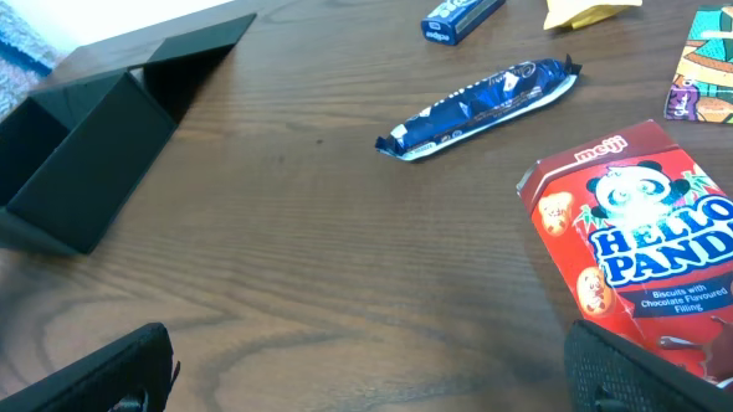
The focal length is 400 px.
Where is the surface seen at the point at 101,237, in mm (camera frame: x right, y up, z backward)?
(-266, -32, -398)

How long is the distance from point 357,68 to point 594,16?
21.0 cm

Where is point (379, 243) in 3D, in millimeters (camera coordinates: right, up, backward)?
(9, -25, -268)

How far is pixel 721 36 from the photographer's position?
0.235 metres

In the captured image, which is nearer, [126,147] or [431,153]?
[431,153]

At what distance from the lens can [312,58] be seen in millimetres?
457

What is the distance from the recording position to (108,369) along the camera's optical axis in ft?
0.237

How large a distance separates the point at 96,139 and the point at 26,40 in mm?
694

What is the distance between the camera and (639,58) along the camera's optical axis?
282 millimetres

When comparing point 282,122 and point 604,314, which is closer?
point 604,314

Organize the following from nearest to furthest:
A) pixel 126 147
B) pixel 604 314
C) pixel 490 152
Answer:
1. pixel 604 314
2. pixel 490 152
3. pixel 126 147

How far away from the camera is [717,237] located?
0.518 ft

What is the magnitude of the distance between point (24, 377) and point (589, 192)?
0.422 meters

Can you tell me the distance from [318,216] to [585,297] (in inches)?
7.34

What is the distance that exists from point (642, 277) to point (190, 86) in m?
0.545

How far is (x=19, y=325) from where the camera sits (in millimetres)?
358

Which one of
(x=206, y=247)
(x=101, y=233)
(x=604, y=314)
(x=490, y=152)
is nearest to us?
(x=604, y=314)

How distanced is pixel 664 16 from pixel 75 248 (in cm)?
53.6

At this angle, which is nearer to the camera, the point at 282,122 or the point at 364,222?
the point at 364,222

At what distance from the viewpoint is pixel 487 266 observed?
9.10 inches

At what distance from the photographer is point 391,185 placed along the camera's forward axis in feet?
0.970

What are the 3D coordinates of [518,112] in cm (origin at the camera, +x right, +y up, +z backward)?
(10.6, 6.6, -28.2)

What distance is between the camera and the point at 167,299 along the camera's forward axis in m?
0.309
